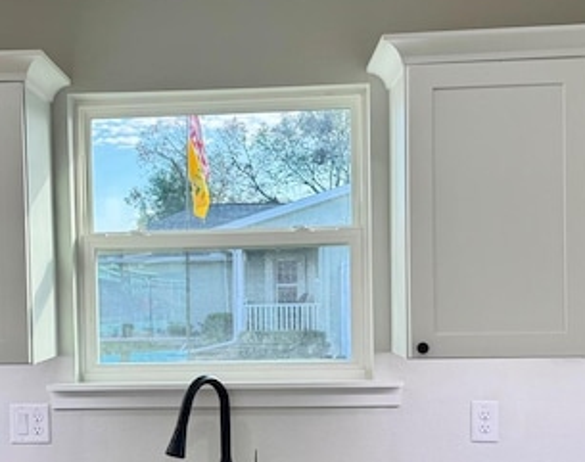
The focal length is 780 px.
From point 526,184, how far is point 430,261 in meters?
0.32

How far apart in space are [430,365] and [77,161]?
127 cm

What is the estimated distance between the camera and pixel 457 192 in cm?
215

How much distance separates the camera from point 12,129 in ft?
6.96

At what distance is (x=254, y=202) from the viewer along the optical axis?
2496mm

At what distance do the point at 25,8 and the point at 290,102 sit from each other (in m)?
0.87

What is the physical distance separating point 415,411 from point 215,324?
666 mm

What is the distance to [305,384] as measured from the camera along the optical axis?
7.72 feet

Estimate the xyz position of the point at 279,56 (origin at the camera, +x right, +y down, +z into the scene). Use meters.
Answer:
(-0.05, -0.53, 2.47)

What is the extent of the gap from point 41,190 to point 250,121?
689mm

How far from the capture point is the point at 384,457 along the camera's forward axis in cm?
238

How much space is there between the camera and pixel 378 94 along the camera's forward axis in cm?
247

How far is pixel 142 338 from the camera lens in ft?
8.03

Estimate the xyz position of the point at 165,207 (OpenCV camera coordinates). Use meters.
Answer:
(-0.41, -0.07, 2.49)

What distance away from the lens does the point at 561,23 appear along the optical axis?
8.21 feet

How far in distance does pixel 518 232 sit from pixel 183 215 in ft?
3.28

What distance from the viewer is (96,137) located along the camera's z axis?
8.19 ft

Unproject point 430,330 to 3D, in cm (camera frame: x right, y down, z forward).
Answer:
(36, 27, 212)
